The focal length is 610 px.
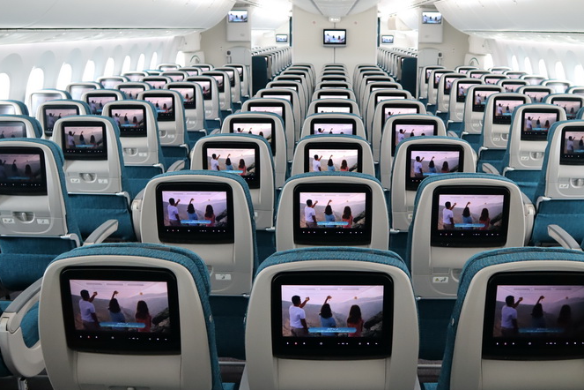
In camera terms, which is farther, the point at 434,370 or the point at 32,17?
the point at 32,17

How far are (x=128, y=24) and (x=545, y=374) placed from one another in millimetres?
14817

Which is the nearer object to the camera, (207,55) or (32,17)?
(32,17)

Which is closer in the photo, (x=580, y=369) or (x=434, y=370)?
(x=580, y=369)

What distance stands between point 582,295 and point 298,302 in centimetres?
102

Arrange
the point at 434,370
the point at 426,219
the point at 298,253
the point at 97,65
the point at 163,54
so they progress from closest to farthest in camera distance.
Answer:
1. the point at 298,253
2. the point at 426,219
3. the point at 434,370
4. the point at 97,65
5. the point at 163,54

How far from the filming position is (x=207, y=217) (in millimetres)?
3679

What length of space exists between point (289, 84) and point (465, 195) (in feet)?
26.7

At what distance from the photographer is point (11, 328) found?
337 centimetres

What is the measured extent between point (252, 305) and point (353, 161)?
2977 mm

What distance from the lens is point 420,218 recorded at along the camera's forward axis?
11.5 ft

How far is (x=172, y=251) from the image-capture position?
7.24 ft

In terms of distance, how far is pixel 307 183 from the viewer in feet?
11.7

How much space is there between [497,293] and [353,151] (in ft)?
9.50

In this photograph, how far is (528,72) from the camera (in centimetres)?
2199

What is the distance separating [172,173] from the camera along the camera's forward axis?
3.57m

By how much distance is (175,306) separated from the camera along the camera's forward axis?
2.23m

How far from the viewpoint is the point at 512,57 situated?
23.6 metres

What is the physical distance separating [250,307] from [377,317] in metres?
0.46

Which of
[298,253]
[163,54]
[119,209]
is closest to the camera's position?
[298,253]

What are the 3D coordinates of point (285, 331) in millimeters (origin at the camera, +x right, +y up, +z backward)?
(-21, -490, -2232)

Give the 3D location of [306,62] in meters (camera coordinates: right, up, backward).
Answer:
(0.60, 5.60, -25.42)

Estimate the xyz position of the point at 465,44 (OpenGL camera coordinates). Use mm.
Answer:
(8235, 7122, -28189)
